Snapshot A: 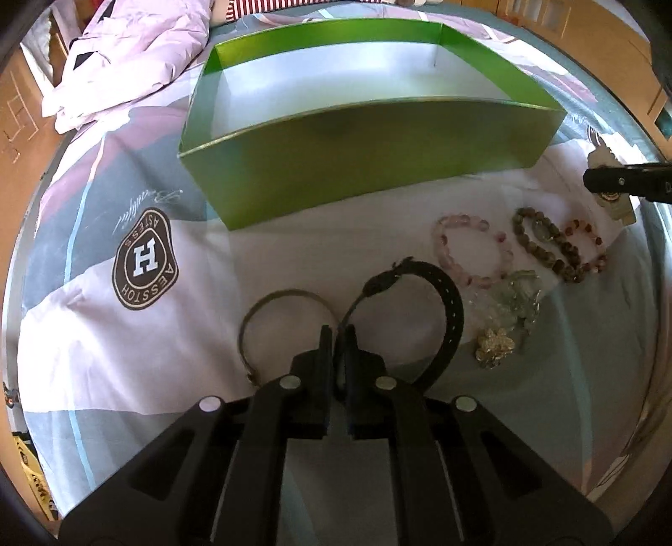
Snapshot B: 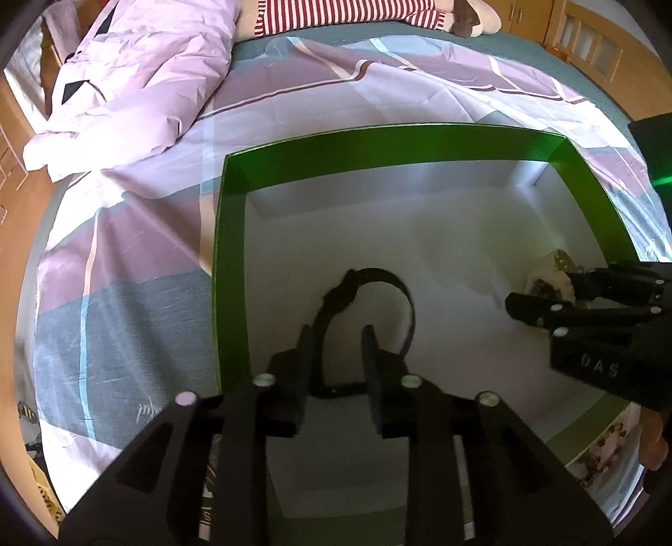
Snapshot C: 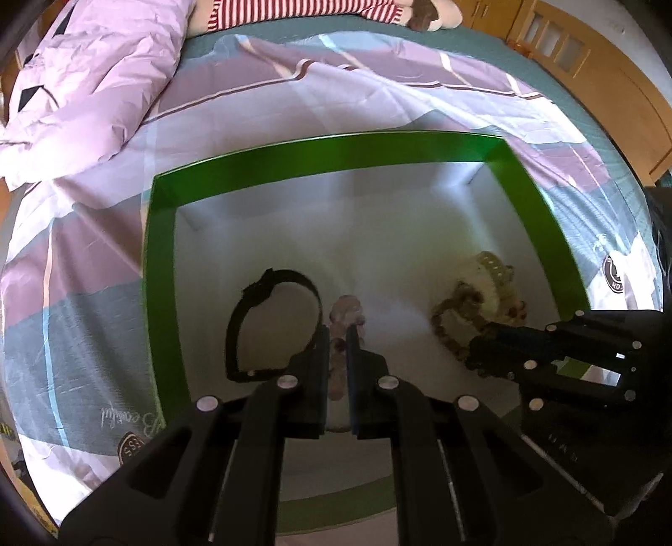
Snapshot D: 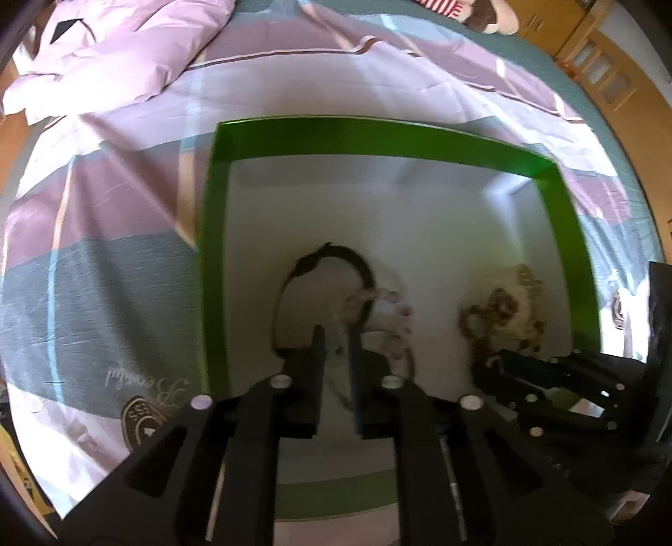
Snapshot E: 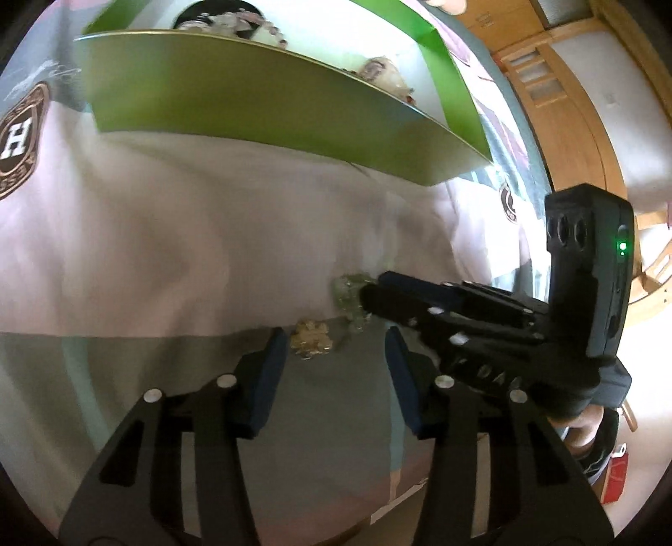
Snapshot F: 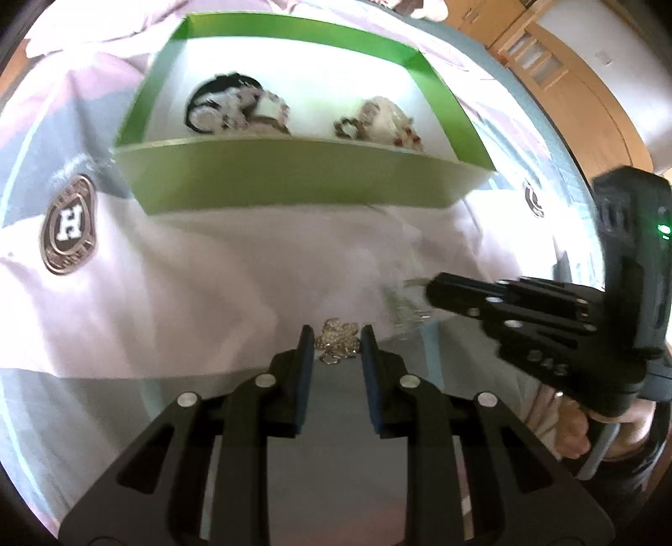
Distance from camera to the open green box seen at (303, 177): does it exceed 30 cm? nope
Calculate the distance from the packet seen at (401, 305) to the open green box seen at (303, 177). 12 cm
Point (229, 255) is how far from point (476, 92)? 62 cm
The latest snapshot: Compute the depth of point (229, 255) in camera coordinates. 16 cm
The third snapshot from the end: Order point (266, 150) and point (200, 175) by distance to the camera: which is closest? point (266, 150)
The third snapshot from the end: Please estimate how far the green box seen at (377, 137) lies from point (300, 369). 14 cm
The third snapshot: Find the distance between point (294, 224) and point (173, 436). 17 cm
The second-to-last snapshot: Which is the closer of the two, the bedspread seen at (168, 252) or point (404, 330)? the bedspread seen at (168, 252)
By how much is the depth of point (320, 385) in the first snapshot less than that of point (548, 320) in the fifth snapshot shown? 4 cm
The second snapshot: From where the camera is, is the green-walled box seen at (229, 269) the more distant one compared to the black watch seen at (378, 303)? nope
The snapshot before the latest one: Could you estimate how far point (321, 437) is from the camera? 14 cm
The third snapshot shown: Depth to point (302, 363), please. 9 cm
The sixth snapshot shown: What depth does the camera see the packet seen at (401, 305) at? 19 cm
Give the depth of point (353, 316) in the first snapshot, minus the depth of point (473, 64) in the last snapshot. -36 cm
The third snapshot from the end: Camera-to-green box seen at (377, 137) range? 15 cm
